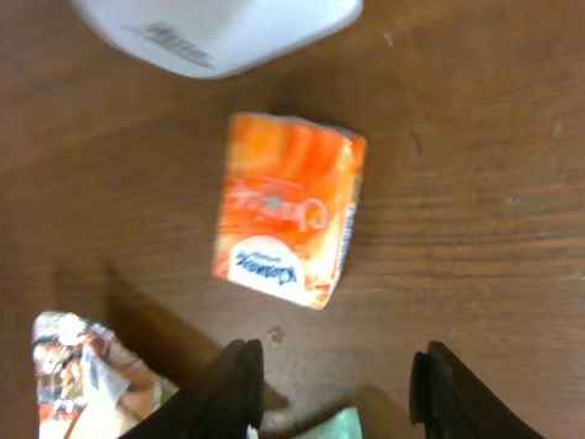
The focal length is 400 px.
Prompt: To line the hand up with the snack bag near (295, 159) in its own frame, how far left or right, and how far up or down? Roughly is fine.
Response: Move 1 centimetre to the left and 3 centimetres up.

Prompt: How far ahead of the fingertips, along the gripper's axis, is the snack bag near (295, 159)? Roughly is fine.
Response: I'd say 8 centimetres.

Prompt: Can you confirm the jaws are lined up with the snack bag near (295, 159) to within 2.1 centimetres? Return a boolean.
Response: False

